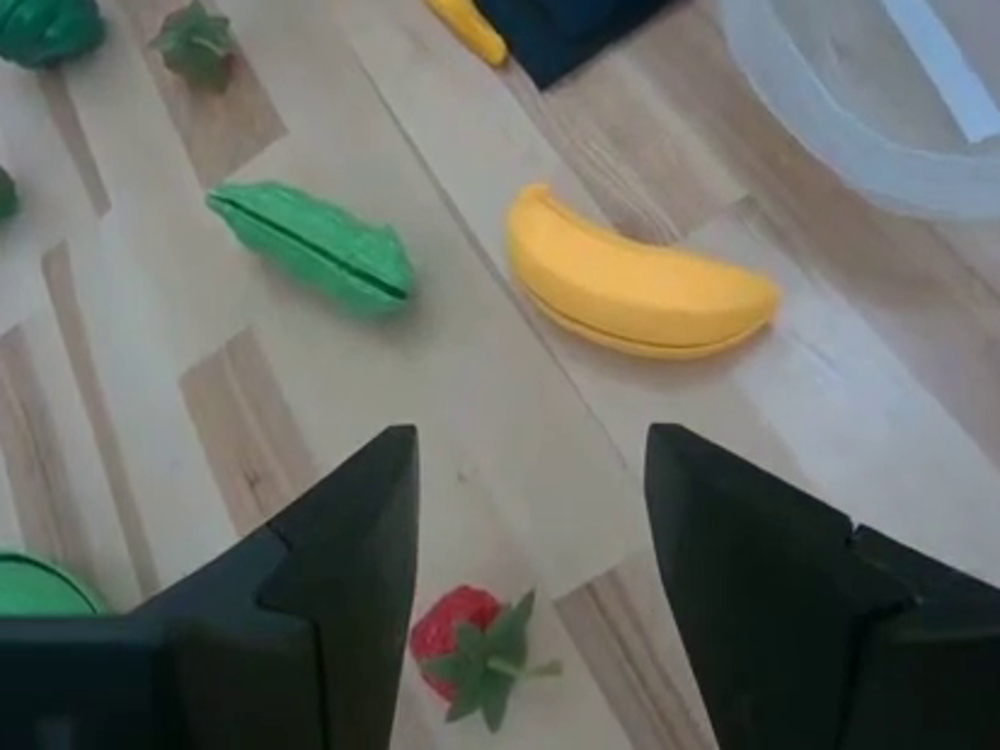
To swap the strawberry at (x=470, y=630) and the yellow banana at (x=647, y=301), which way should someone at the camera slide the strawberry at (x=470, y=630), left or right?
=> right
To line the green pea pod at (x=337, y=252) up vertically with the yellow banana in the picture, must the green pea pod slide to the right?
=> yes
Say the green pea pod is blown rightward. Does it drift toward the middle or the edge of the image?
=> the middle
